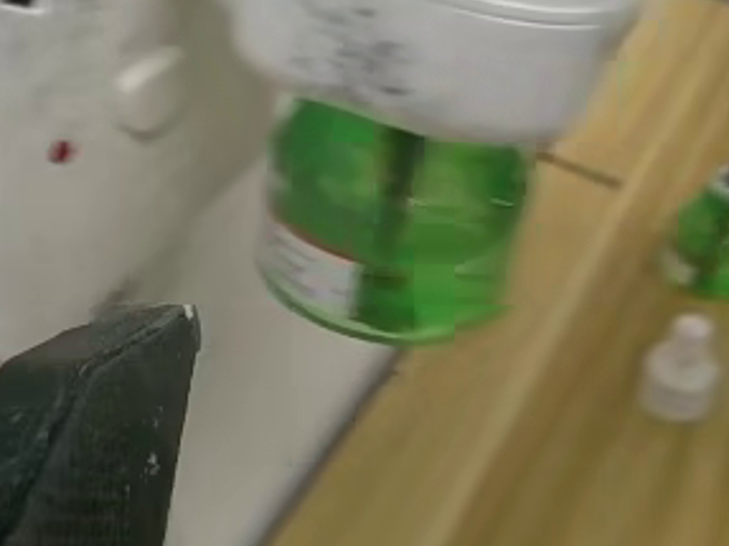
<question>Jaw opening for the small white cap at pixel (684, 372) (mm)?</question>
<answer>27 millimeters.</answer>
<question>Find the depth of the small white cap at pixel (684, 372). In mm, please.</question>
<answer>375 millimeters.</answer>
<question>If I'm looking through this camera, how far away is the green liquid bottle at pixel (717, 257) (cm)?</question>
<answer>42.0 centimeters.</answer>
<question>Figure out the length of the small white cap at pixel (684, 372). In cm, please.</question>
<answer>3.9 centimeters.</answer>
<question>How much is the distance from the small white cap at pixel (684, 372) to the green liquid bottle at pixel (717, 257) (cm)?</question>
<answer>6.7 centimeters.</answer>
